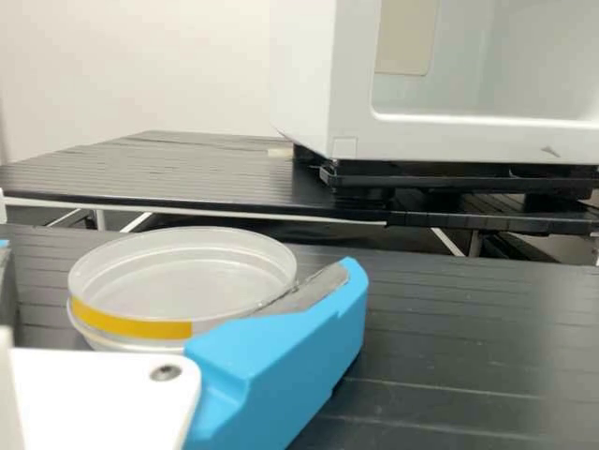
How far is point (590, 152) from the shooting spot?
13.17 inches

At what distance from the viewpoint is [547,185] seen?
1.146 ft

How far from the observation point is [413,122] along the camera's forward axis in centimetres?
32.3
